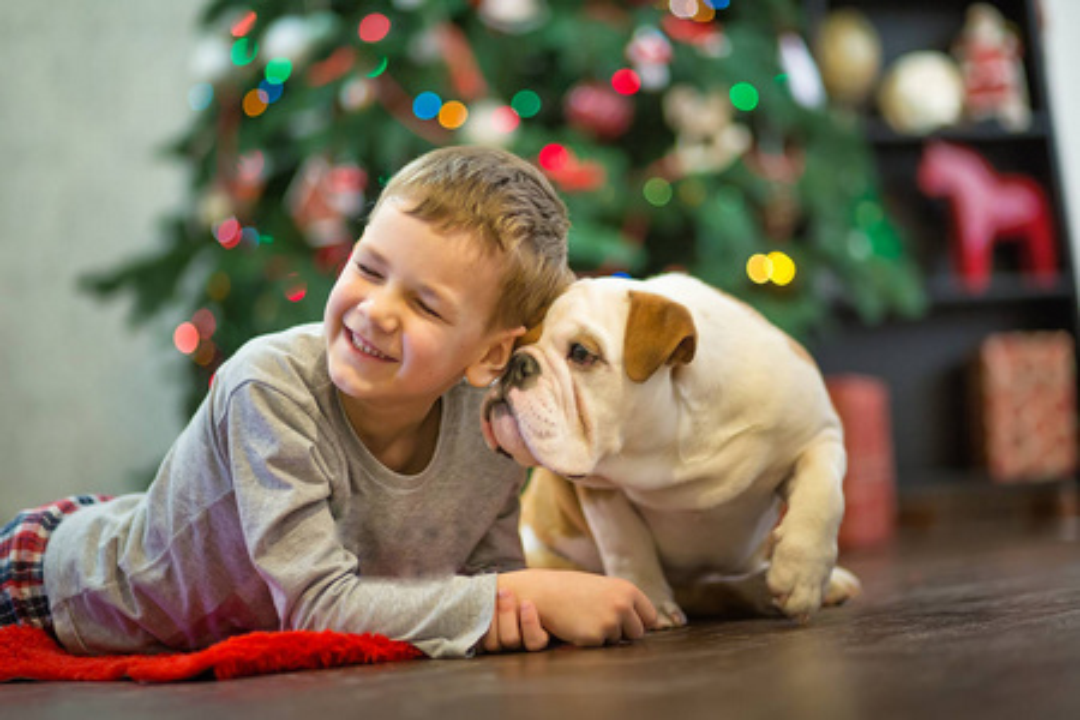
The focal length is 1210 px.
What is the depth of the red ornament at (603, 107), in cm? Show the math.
Opposite edges: (564, 109), (633, 109)
Actual size ≈ 14.2 cm
Size in pixels = 633 − 564 = 69 px
Depth = focal length × actual size ÷ size in pixels = 1210 × 14.2 ÷ 69 = 249.0 cm
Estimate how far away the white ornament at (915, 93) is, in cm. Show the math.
Opposite edges: (878, 92), (964, 92)
Actual size ≈ 24.4 cm
Size in pixels = 964 − 878 = 86 px
Depth = focal length × actual size ÷ size in pixels = 1210 × 24.4 ÷ 86 = 343.3 cm
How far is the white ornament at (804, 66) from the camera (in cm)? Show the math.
Opposite edges: (786, 33), (814, 108)
Actual size ≈ 20.4 cm
Size in pixels = √((814 − 786)² + (108 − 33)²) = 80 px
Depth = focal length × actual size ÷ size in pixels = 1210 × 20.4 ÷ 80 = 308.6 cm
